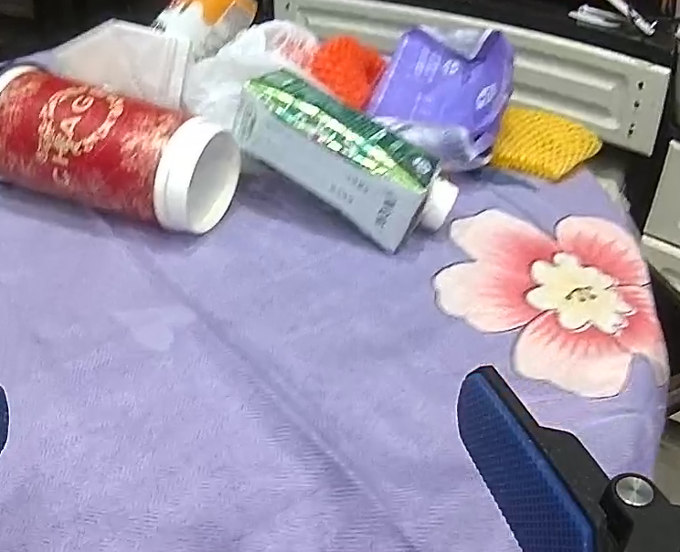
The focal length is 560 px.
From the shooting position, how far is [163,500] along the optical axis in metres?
0.177

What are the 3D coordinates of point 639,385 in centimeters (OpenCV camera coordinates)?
(14.2, 5.3, 23.4)

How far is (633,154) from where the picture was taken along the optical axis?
85.2 centimetres

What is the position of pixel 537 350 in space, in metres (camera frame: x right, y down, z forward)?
(0.094, 0.036, 0.253)

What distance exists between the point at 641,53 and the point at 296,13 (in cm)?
67.9

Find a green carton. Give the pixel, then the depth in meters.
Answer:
(337,161), 0.296 meters

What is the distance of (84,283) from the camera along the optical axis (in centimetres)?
26.9

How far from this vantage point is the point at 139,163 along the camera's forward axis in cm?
27.8

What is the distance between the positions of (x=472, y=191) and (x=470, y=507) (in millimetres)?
237

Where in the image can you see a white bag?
[244,69]

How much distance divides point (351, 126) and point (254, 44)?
12.9 cm

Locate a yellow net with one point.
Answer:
(543, 147)

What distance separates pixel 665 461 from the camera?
997 millimetres

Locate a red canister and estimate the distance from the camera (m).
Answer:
(100, 158), 0.282 m

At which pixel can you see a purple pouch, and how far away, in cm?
(447, 88), 41.5 cm

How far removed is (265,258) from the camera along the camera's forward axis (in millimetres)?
298

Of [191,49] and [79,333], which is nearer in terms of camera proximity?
[79,333]

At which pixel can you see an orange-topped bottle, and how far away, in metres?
(209, 12), 0.377 metres

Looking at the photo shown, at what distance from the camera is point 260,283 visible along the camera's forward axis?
0.282m

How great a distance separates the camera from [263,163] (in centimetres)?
32.2

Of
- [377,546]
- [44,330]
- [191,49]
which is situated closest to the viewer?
[377,546]

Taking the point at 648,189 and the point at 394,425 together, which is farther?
the point at 648,189

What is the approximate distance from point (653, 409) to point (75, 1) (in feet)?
6.089
